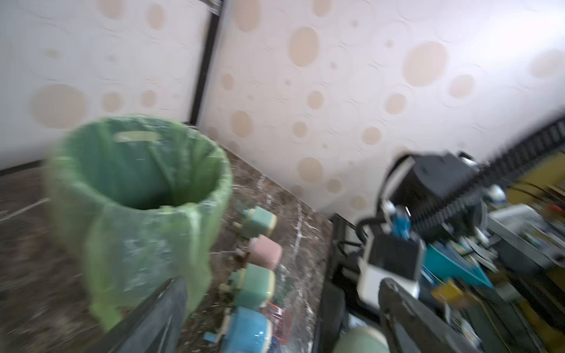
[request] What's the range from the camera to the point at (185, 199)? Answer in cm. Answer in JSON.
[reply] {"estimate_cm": 40.8}
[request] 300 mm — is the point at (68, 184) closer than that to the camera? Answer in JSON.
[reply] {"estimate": true}
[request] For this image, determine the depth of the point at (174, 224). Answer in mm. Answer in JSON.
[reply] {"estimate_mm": 221}
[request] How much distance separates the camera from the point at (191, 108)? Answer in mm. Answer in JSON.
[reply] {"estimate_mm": 851}
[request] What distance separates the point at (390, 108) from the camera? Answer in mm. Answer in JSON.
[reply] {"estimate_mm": 618}
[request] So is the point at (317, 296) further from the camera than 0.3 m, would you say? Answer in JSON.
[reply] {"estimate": true}
